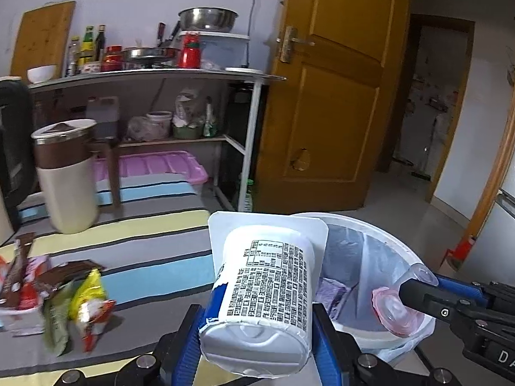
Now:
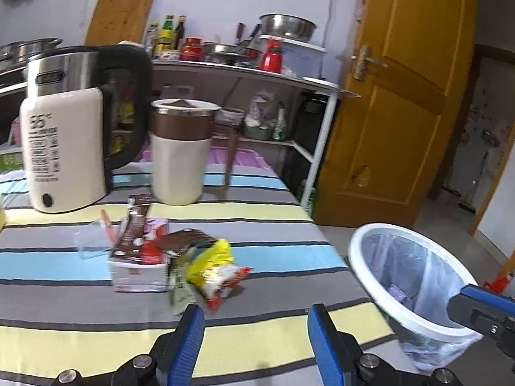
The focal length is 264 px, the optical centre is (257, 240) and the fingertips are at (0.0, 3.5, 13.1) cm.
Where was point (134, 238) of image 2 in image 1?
[12, 284]
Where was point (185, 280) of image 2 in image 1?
[61, 319]
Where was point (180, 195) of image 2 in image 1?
[72, 223]
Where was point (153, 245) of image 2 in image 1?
[31, 287]
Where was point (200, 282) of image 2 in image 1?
[75, 319]
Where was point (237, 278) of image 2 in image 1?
[103, 313]
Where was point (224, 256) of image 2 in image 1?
[93, 289]
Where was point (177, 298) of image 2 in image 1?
[56, 339]
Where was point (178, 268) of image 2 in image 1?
[54, 308]
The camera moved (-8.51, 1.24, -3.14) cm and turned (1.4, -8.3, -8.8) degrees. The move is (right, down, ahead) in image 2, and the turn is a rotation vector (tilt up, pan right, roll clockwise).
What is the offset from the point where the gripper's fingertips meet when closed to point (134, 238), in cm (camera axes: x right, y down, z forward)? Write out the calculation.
Same point in image 1: (12, 284)
Lens distortion: too large to triangulate
Estimated depth ≈ 21.3 cm
Right of the camera ≈ -10.7 cm
Down from the camera ≈ -0.2 cm
From the fingertips = (right, down, depth) − fingertips = (-10.7, -0.2, 21.3) − (0.0, 3.5, 13.1) = (-10.7, -3.7, 8.2) cm
Between the fingers? no
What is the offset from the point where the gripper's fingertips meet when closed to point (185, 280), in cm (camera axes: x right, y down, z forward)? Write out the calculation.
Same point in image 1: (61, 319)
Lens distortion: too large to triangulate
Estimated depth ≈ 22.4 cm
Right of the camera ≈ -6.4 cm
Down from the camera ≈ 3.5 cm
From the fingertips = (right, down, depth) − fingertips = (-6.4, 3.5, 22.4) − (0.0, 3.5, 13.1) = (-6.4, 0.0, 9.3) cm
Between the fingers? no
